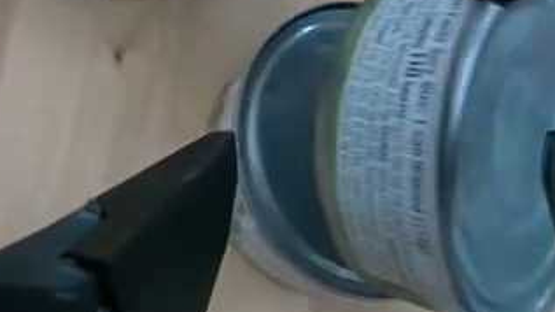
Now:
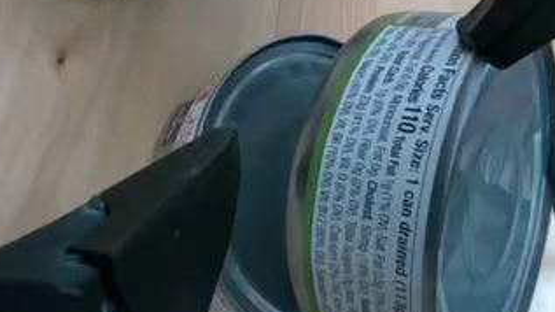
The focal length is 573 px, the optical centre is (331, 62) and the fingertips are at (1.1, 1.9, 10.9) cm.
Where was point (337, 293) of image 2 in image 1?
[365, 235]
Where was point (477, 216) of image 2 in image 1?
[505, 152]
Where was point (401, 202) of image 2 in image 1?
[412, 142]
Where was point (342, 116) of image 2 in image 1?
[355, 69]
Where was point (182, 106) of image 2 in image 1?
[229, 83]
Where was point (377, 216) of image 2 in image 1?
[392, 158]
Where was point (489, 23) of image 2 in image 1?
out of view
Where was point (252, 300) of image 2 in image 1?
[308, 253]
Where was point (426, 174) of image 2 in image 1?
[434, 114]
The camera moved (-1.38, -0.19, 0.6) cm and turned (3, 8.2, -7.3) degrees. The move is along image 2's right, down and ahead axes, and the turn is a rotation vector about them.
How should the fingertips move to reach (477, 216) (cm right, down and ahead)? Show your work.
Same point in image 1: (505, 152)
Lens distortion: small
Without the rotation = (505, 152) rotated by (-3, -8.2, 7.3) degrees = (406, 196)
Parallax in x = 406 − 477 = -71 px
Pixels from centre = 406 − 331 = 75 px
Depth = (focal length × move right − pixels from centre × move ahead) ÷ parallax = (573 × (-1.38) − 75 × 0.6) ÷ (-71) = (-790.74 − 45) ÷ (-71) = -835.74 ÷ (-71) = 11.8 cm
Right of the camera = (x − centre x) × depth ÷ focal length = (477 − 331) × 11.8 ÷ 573 = 3.0 cm
Down from the camera = (y − centre y) × depth ÷ focal length = (216 − 62) × 11.8 ÷ 573 = 3.2 cm
From the fingertips = (right, down, depth) − fingertips = (3.0, 3.2, 11.8) − (1.1, 1.9, 10.9) = (1.9, 1.3, 0.9) cm
Between the fingers? maybe
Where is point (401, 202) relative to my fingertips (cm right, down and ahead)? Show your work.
Same point in image 1: (412, 142)
Lens distortion: small
Without the rotation = (412, 142) rotated by (-3, -8.2, 7.3) degrees = (317, 176)
Parallax in x = 317 − 401 = -84 px
Pixels from centre = 317 − 331 = -14 px
Depth = (focal length × move right − pixels from centre × move ahead) ÷ parallax = (573 × (-1.38) − (-14) × 0.6) ÷ (-84) = (-790.74 − (-8.4)) ÷ (-84) = -782.34 ÷ (-84) = 9.3 cm
Right of the camera = (x − centre x) × depth ÷ focal length = (401 − 331) × 9.3 ÷ 573 = 1.1 cm
Down from the camera = (y − centre y) × depth ÷ focal length = (202 − 62) × 9.3 ÷ 573 = 2.3 cm
From the fingertips = (right, down, depth) − fingertips = (1.1, 2.3, 9.3) − (1.1, 1.9, 10.9) = (0.0, 0.4, -1.6) cm
Between the fingers? yes
